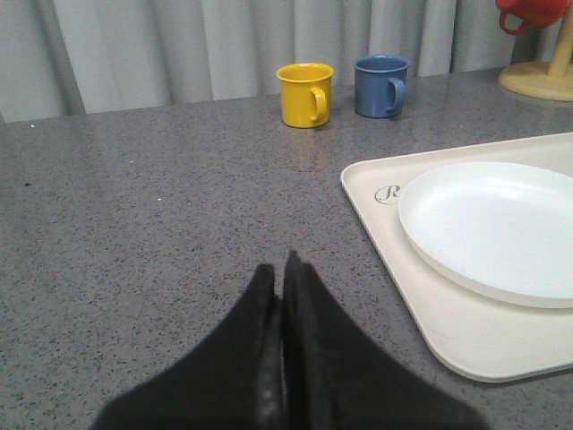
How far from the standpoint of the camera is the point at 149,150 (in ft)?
1.834

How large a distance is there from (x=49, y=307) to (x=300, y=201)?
9.20 inches

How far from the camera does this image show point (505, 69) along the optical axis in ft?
2.335

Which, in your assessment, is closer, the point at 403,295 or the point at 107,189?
the point at 403,295

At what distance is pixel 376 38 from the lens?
0.695 m

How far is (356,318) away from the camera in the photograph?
12.13 inches

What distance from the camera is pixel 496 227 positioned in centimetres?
38.1

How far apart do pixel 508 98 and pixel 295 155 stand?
1.113 ft

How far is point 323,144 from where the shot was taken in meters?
0.545

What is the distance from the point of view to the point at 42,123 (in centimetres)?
65.4

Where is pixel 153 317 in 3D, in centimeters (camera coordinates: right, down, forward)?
(-9.7, 8.9, 32.1)

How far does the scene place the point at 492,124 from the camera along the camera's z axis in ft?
1.866

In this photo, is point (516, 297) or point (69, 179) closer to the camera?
point (516, 297)

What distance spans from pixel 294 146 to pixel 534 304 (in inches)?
12.64

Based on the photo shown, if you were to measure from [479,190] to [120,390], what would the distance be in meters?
0.352

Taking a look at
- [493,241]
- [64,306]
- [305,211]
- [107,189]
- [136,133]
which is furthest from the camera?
[136,133]

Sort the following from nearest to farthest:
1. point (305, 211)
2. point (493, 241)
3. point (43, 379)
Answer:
1. point (43, 379)
2. point (493, 241)
3. point (305, 211)

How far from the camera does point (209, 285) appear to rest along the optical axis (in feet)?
1.132

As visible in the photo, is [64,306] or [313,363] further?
[64,306]

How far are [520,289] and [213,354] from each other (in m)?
0.310

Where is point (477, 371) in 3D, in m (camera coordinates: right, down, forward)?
(0.112, 0.104, 0.261)

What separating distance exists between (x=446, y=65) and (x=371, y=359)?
754mm

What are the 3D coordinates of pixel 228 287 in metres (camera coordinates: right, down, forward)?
(-0.046, 0.072, 0.342)
